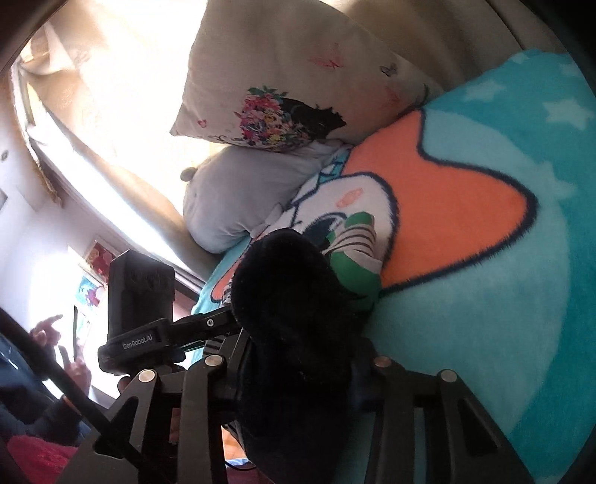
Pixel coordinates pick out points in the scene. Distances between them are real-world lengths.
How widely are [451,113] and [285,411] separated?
295 mm

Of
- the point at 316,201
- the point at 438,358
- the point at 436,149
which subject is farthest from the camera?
the point at 316,201

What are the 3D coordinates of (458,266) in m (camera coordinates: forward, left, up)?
(0.101, -0.089, -0.005)

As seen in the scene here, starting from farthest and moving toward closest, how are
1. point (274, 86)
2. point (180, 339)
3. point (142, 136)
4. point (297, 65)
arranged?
point (142, 136), point (274, 86), point (297, 65), point (180, 339)

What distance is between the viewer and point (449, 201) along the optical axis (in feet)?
0.431

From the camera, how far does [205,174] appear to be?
0.436 m

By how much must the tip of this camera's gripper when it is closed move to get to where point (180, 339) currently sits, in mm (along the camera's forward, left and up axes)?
(9, 80, -21)

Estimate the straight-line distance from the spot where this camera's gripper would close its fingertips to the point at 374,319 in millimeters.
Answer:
48

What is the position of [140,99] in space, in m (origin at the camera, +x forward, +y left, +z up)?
(0.338, 0.352, 0.360)

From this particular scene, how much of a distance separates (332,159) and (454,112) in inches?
8.98

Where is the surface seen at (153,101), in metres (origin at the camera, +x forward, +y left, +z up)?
(0.352, 0.317, 0.351)

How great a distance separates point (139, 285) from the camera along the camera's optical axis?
0.590ft

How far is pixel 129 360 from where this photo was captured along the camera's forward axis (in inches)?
4.93

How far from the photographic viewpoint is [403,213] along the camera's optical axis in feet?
0.543

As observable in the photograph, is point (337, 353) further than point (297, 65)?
No

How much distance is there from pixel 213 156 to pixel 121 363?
0.452 m

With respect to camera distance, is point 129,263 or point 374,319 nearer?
point 374,319

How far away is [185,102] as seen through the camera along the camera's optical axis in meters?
0.298

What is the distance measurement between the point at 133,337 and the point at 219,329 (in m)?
0.066

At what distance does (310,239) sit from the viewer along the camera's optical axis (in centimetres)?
27.0

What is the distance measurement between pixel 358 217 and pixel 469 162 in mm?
108

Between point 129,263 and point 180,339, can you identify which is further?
point 129,263

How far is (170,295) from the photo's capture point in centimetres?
22.8

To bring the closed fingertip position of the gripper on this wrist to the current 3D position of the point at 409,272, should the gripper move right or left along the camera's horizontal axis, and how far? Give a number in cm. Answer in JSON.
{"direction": "right", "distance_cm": 7.0}

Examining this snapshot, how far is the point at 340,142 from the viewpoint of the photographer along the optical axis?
33.7cm

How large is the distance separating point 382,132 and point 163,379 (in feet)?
1.141

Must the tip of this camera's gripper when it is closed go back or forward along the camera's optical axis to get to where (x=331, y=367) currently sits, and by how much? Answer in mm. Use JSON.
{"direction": "back", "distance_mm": 42}
